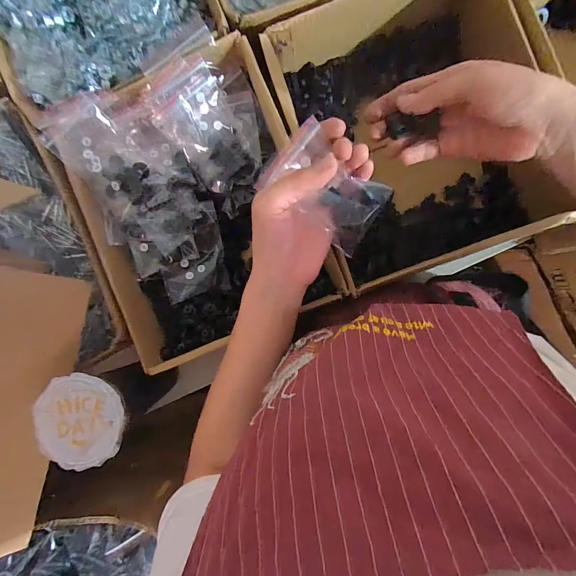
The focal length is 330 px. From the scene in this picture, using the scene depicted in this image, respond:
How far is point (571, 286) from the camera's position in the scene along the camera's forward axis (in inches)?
26.64

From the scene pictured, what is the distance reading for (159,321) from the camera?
1.410ft

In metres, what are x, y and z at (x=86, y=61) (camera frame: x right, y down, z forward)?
(-0.240, -0.270, 0.390)

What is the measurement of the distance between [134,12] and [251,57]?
0.147 m

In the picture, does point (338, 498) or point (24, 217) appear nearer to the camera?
point (338, 498)

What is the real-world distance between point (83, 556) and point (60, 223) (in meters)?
0.419

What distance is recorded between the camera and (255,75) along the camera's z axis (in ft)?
1.192

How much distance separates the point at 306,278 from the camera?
301mm

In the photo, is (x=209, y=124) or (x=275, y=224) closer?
(x=275, y=224)

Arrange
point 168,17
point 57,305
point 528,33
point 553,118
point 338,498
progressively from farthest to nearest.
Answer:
point 57,305
point 168,17
point 528,33
point 553,118
point 338,498

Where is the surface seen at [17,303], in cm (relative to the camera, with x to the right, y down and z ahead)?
(-30.7, 1.8, 37.2)

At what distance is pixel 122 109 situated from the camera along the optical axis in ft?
1.222

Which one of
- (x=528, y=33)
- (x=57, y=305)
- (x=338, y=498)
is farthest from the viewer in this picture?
(x=57, y=305)

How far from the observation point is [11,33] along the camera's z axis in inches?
15.24

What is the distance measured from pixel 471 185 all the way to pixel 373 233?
0.147 meters

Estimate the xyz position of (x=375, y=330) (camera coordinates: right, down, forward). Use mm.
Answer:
(68, 33, 254)

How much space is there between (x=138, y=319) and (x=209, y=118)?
25.8cm

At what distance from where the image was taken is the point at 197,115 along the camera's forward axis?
1.296ft

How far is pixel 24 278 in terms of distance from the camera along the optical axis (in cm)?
37.8

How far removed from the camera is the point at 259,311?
30.3 centimetres

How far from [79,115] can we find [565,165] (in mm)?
456

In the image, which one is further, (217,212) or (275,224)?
(217,212)

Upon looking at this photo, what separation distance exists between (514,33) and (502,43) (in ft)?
0.069
